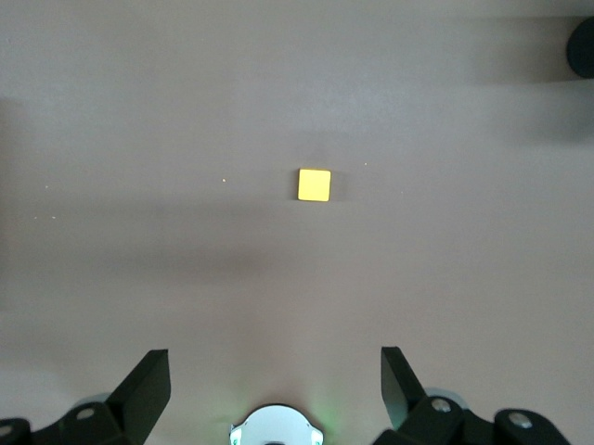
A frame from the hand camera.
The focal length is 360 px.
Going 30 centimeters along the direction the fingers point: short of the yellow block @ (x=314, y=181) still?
Yes
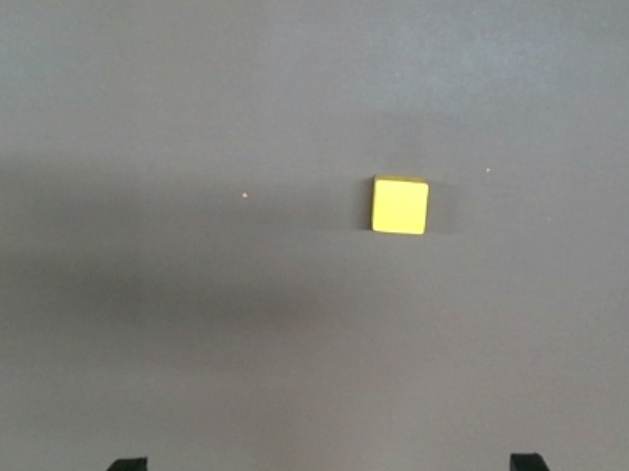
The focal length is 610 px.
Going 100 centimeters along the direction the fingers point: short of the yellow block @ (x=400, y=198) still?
No
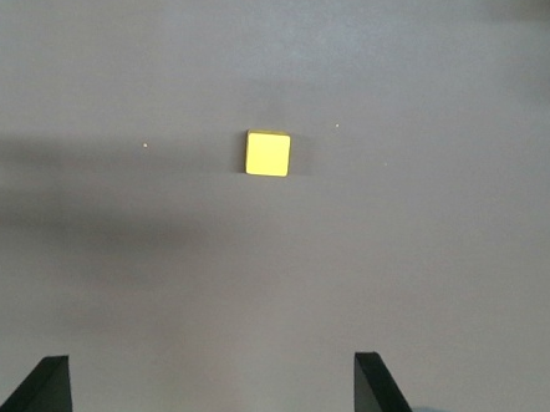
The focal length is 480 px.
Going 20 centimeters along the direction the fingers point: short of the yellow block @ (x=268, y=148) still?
Yes
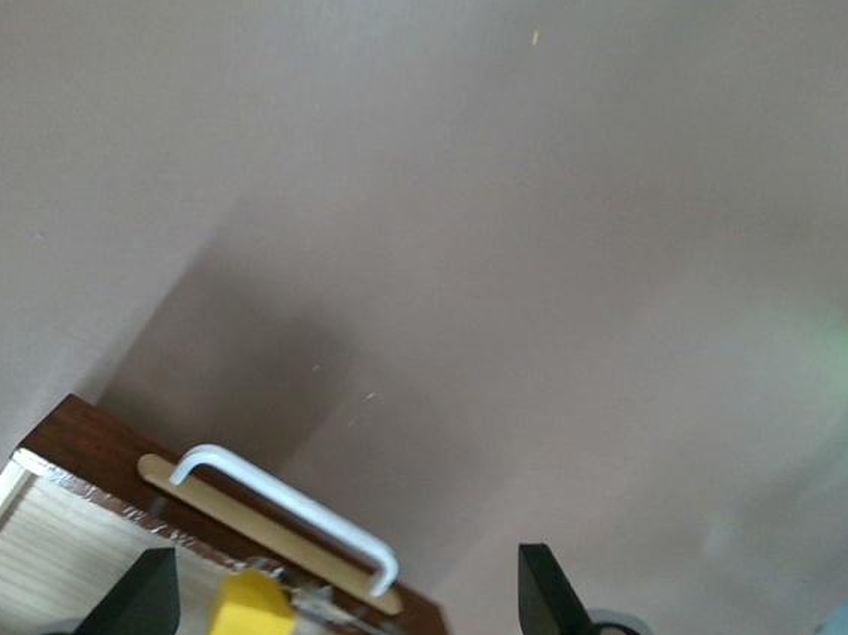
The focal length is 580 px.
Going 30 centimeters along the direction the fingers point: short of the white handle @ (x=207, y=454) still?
No
